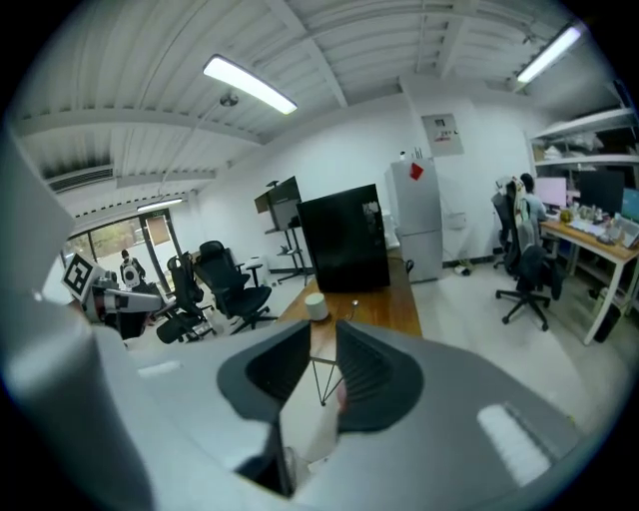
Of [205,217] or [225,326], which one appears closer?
[225,326]

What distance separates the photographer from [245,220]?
3.230m

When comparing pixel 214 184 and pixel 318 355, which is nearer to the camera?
pixel 318 355

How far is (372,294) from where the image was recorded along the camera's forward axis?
674 mm

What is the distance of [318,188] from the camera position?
2.368m

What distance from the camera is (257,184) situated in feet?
9.267

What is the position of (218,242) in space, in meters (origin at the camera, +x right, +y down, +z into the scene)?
(-1.246, -0.100, 1.604)

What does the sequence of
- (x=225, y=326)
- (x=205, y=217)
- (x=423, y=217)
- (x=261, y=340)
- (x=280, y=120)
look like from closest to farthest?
1. (x=261, y=340)
2. (x=423, y=217)
3. (x=225, y=326)
4. (x=280, y=120)
5. (x=205, y=217)

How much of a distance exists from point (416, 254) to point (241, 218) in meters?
3.555

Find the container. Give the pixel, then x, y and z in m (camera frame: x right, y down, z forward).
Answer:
[316,307], at (-0.022, 0.230, 0.575)

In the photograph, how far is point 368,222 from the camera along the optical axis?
601mm

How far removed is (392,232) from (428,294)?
923 millimetres

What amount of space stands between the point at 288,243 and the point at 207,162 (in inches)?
108.59

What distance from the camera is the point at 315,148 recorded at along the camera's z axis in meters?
2.181

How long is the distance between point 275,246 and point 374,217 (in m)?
2.775

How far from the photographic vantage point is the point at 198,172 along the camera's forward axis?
2884mm

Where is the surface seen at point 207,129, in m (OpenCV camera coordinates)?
(-1.665, -1.767, 1.504)

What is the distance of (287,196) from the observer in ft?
6.872
